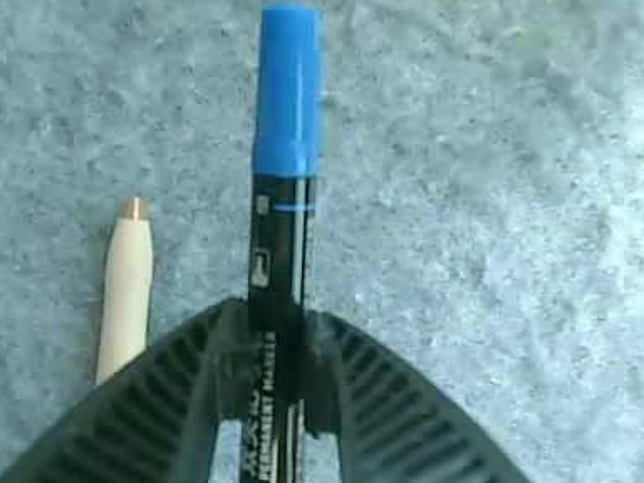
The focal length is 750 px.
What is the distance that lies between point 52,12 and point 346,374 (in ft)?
0.416

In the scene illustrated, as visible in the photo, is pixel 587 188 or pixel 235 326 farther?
pixel 587 188

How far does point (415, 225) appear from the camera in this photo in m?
0.200

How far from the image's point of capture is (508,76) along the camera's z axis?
7.97 inches

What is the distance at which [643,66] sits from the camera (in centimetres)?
20.9

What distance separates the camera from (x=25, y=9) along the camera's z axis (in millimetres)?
182

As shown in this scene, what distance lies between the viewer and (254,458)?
0.404ft

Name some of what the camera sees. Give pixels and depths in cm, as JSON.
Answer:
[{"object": "beige pencil", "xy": [124, 287], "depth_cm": 18.1}, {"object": "blue-capped marker", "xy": [287, 103], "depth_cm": 11.5}]

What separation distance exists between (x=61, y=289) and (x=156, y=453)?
104 mm

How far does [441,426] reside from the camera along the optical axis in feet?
0.324

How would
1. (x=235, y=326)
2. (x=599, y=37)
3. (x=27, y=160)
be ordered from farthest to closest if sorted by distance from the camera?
(x=599, y=37) → (x=27, y=160) → (x=235, y=326)

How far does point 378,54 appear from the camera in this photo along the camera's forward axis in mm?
196

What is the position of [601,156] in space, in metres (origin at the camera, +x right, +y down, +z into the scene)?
(0.077, -0.023, 0.207)

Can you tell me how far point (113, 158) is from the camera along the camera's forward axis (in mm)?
187

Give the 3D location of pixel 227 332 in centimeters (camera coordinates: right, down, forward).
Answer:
(-1.5, 1.4, 11.8)

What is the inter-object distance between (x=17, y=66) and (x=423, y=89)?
103mm

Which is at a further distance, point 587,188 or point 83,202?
point 587,188

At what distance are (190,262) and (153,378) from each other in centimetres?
8.6
